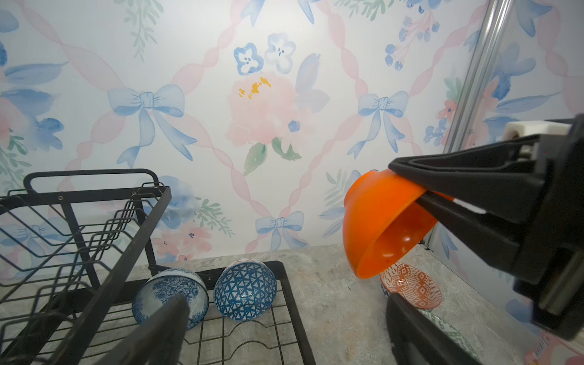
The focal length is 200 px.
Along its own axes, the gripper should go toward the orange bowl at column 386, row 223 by seven centimetres right and zero centimetres up.
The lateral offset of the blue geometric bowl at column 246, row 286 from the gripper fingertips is eight centimetres left.
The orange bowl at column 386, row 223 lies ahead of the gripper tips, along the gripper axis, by five centimetres.
